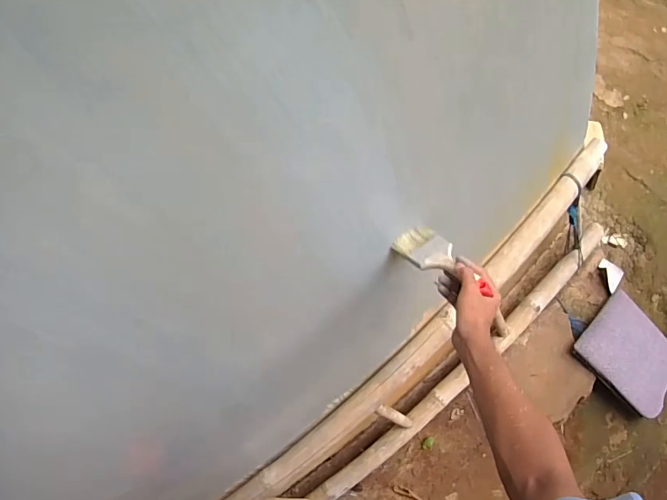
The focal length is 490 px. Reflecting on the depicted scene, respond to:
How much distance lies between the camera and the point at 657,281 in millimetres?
1509

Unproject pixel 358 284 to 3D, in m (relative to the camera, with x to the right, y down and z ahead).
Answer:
(0.044, 0.059, 0.830)

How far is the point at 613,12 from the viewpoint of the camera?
6.537ft

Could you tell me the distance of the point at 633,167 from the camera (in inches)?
67.03

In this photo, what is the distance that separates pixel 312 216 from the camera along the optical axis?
0.624 metres

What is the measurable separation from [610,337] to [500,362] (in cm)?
107.0

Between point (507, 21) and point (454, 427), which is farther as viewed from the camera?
point (454, 427)

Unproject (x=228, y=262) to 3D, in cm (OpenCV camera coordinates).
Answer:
(-12.4, 1.5, 56.7)

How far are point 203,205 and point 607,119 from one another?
1969 mm

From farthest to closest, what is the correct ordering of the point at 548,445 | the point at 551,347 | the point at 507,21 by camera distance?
the point at 551,347 → the point at 507,21 → the point at 548,445

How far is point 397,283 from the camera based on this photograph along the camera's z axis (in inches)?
36.60

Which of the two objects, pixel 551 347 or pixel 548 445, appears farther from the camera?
pixel 551 347

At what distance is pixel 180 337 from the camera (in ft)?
1.988

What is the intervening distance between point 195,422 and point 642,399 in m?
1.318

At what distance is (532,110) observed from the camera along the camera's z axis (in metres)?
0.897

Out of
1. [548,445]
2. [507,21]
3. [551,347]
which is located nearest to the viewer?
[548,445]

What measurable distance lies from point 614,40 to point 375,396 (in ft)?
6.846

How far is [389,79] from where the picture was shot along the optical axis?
0.556 meters

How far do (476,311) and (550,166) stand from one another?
2.270ft

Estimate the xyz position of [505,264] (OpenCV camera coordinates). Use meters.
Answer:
(0.450, 0.040, 1.201)

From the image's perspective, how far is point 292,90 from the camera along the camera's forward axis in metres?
0.466

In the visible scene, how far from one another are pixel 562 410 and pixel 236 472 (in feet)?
3.262
